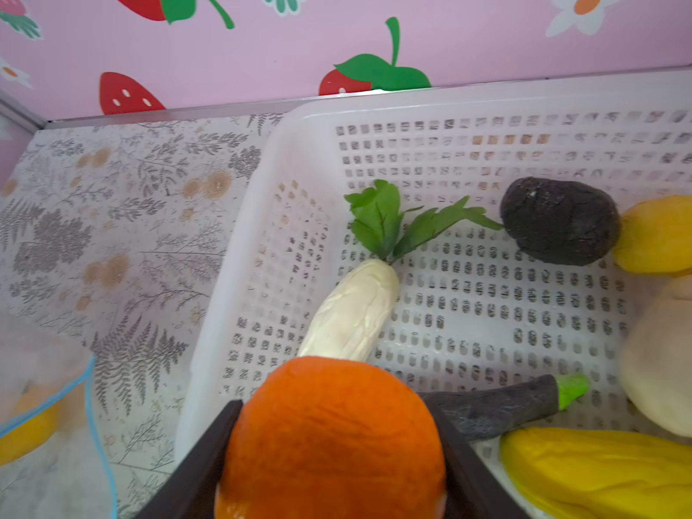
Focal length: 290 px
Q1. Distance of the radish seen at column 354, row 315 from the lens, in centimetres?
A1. 22.6 centimetres

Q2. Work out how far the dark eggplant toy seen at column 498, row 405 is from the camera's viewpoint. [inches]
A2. 7.8 inches

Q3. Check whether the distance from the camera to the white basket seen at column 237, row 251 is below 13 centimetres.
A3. no

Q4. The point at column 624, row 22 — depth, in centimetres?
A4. 27.7 centimetres

